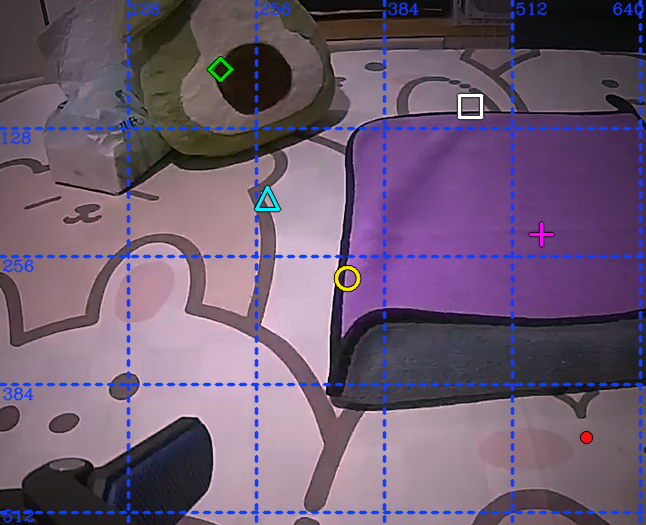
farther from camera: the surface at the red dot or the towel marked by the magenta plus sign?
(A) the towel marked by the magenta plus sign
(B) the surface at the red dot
A
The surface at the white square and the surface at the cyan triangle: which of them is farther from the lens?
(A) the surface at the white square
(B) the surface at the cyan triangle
A
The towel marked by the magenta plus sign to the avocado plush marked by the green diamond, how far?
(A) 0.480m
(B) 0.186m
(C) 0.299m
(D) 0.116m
C
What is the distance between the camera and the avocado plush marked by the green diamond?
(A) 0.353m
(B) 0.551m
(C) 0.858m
B
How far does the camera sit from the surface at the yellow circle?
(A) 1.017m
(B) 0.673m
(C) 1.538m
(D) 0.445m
D
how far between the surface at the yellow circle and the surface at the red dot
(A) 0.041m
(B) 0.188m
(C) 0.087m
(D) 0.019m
B
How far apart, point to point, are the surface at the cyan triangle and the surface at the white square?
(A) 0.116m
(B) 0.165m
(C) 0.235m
C
